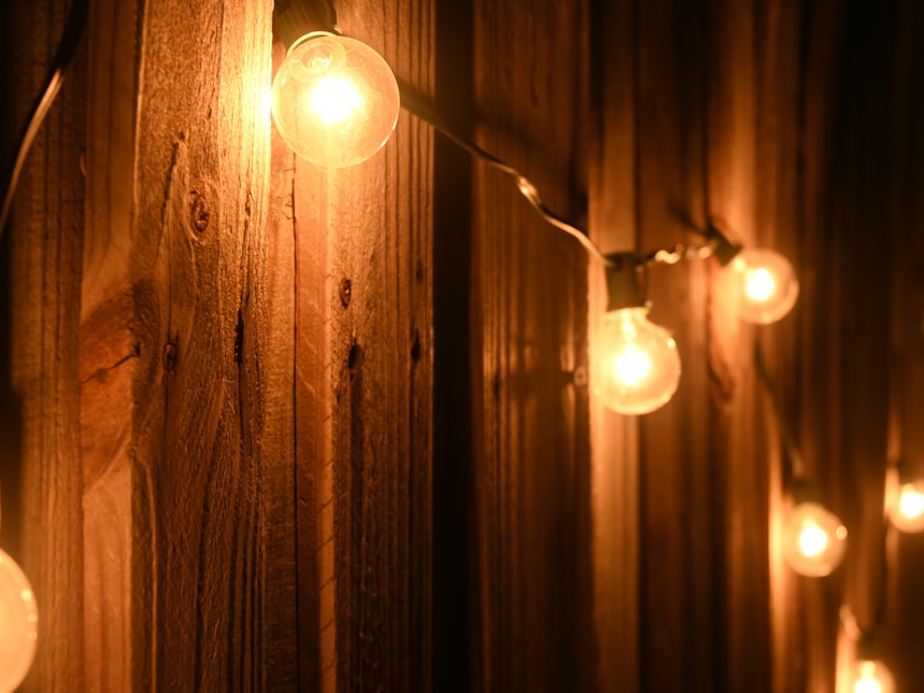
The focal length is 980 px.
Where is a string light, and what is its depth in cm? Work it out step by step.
Pixel: (631, 347)
Edges: (621, 254), (640, 413)
Size in the image = sqrt((640 - 621)^2 + (413 - 254)^2) = 160 px
True size: about 6.8 cm
Distance = focal length * true size / size in the image = 980 * 6.8 / 160 = 41.6 cm
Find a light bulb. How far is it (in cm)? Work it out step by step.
Pixel: (335, 100)
Edges: (309, 34), (359, 161)
Size in the image = sqrt((359 - 309)^2 + (161 - 34)^2) = 136 px
True size: about 4.3 cm
Distance = focal length * true size / size in the image = 980 * 4.3 / 136 = 31.0 cm
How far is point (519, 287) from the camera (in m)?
0.43
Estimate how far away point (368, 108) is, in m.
0.31
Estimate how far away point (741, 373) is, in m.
0.58
